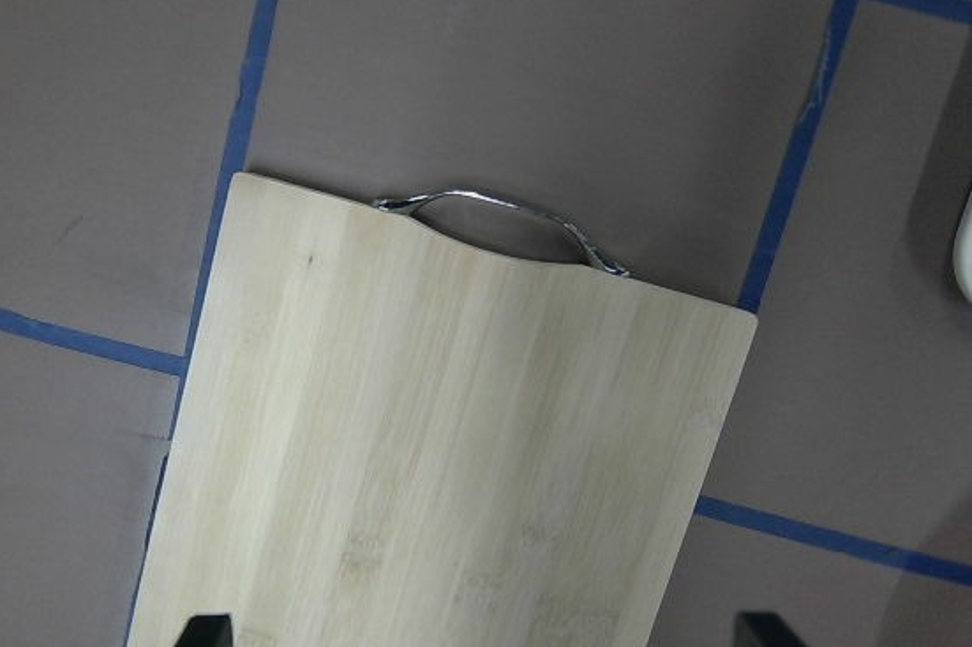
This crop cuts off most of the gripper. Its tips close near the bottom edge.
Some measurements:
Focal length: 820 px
Distance from the fingertips to the board at pixel (445,441): 21.7 centimetres.
